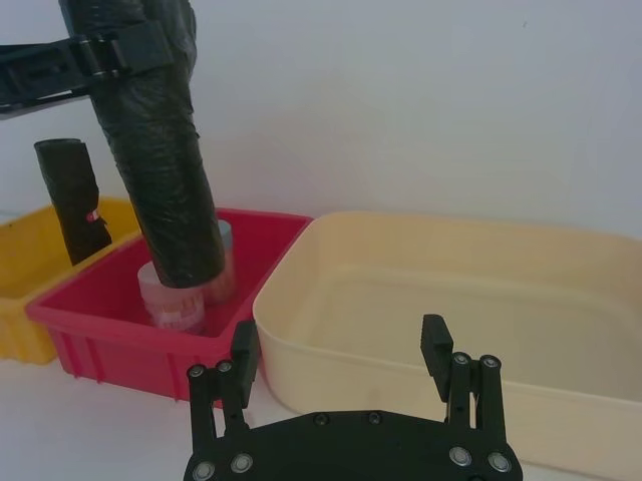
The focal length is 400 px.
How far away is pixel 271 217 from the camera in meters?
0.48

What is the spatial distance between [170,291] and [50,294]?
0.10m

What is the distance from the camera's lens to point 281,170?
533mm

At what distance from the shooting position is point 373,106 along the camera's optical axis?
1.535ft

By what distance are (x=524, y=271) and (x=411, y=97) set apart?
237 mm

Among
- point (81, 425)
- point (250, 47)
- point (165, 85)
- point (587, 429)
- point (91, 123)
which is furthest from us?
point (91, 123)

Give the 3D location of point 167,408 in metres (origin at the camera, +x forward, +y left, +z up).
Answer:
(0.310, 0.122, -0.133)

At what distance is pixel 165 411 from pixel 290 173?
1.071 feet

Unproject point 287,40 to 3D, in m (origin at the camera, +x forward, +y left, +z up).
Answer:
(0.463, 0.040, 0.234)

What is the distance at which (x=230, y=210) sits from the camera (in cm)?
50.0

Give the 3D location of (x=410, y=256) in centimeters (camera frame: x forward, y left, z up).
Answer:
(47.9, -10.8, -2.0)

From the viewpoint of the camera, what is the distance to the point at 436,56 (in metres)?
0.43

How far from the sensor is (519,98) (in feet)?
1.40

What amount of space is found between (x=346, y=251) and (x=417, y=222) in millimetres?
92

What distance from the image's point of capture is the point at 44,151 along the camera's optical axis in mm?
415

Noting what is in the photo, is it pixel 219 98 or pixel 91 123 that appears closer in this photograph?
pixel 219 98

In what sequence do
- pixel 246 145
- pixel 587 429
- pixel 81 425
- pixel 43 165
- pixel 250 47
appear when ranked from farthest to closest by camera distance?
pixel 246 145 > pixel 250 47 > pixel 43 165 > pixel 81 425 > pixel 587 429

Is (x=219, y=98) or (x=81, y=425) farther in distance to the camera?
(x=219, y=98)

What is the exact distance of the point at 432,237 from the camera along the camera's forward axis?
1.526 feet

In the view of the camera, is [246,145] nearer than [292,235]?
No

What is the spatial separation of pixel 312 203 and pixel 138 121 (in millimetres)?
382

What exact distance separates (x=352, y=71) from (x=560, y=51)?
0.22 meters

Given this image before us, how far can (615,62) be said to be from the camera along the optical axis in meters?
0.39
